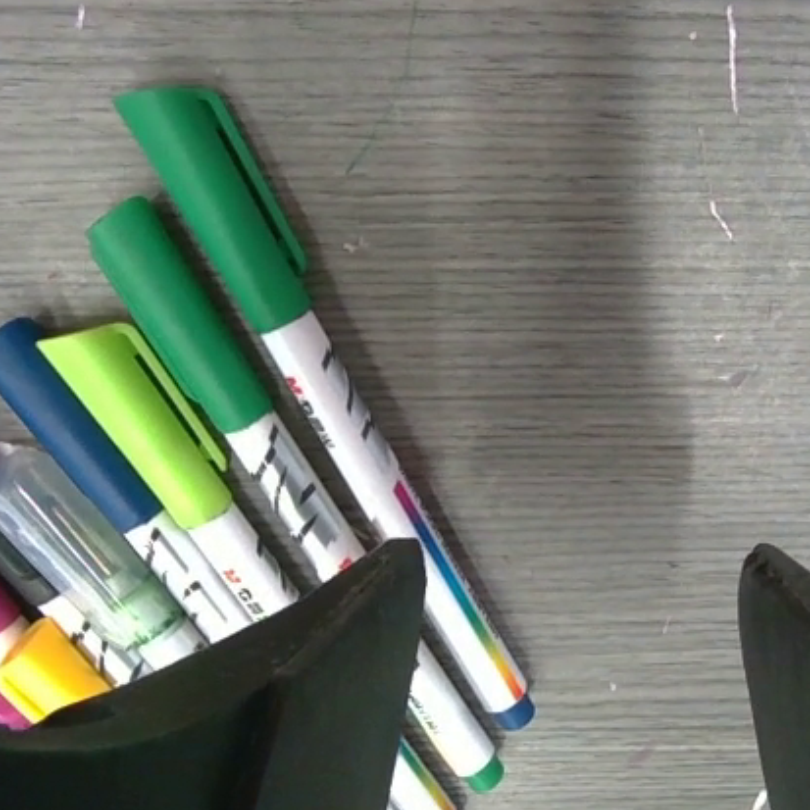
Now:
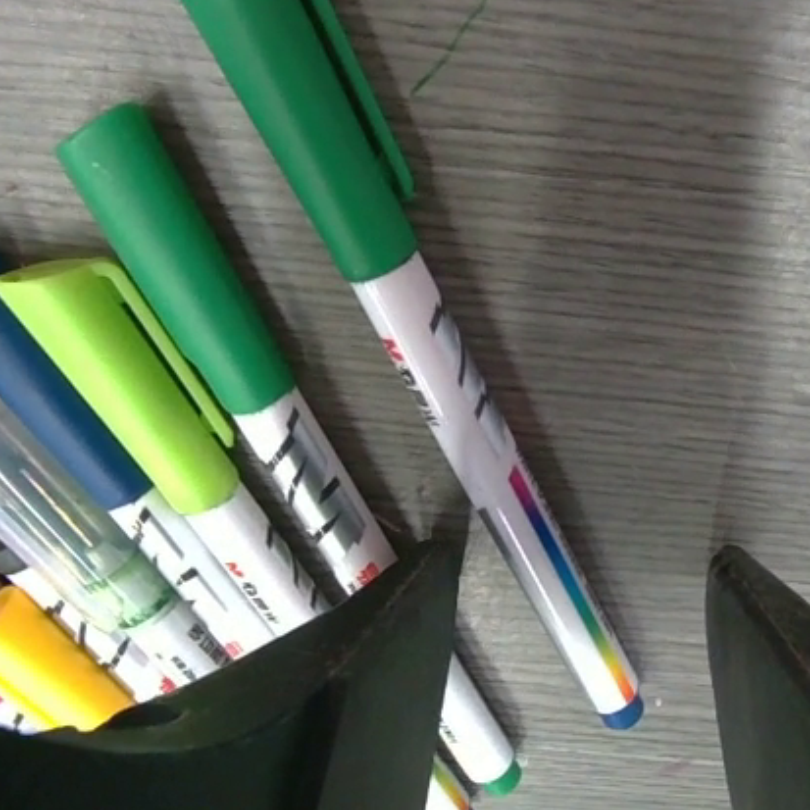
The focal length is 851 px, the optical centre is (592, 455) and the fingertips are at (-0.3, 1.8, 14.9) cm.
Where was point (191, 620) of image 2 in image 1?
[195, 636]
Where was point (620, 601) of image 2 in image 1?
[562, 585]
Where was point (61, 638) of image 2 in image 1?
[84, 663]
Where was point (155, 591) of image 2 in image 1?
[164, 611]
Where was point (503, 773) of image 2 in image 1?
[481, 768]
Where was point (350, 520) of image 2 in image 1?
[325, 521]
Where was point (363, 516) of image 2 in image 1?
[337, 518]
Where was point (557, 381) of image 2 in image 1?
[481, 388]
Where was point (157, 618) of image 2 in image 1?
[166, 636]
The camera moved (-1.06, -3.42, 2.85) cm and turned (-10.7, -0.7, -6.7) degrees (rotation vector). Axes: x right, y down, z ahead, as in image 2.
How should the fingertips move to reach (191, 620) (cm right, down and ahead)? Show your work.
Same point in image 1: (195, 636)
Lens distortion: small
Corrected for the turn = (195, 636) rotated by (10.7, 0.7, 6.7) degrees = (205, 429)
Shift in y = 429 − 620 = -191 px
Pixels from centre = 429 − 455 = -26 px
Depth = (focal length × move down − pixels from centre × move ahead) ÷ shift = (851 × (-3.42) − (-26) × 2.85) ÷ (-191) = (-2910.42 − (-74.1)) ÷ (-191) = -2836.32 ÷ (-191) = 14.8 cm
Right of the camera = (x − centre x) × depth ÷ focal length = (191 − 592) × 14.8 ÷ 851 = -7.0 cm
Down from the camera = (y − centre y) × depth ÷ focal length = (620 − 455) × 14.8 ÷ 851 = 2.9 cm
Offset = (right, down, depth) − fingertips = (-7.0, 2.9, 14.8) − (-0.3, 1.8, 14.9) = (-6.7, 1.1, -0.1) cm
Between the fingers? no
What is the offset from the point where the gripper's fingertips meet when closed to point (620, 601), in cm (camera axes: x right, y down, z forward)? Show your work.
Same point in image 1: (562, 585)
Lens distortion: small
Corrected for the turn = (562, 585) rotated by (10.7, 0.7, 6.7) degrees = (567, 422)
Shift in y = 422 − 601 = -179 px
Pixels from centre = 422 − 455 = -33 px
Depth = (focal length × move down − pixels from centre × move ahead) ÷ shift = (851 × (-3.42) − (-33) × 2.85) ÷ (-179) = (-2910.42 − (-94.05)) ÷ (-179) = -2816.37 ÷ (-179) = 15.7 cm
Right of the camera = (x − centre x) × depth ÷ focal length = (620 − 592) × 15.7 ÷ 851 = 0.5 cm
Down from the camera = (y − centre y) × depth ÷ focal length = (601 − 455) × 15.7 ÷ 851 = 2.7 cm
Offset = (right, down, depth) − fingertips = (0.5, 2.7, 15.7) − (-0.3, 1.8, 14.9) = (0.8, 0.9, 0.8) cm
Between the fingers? maybe
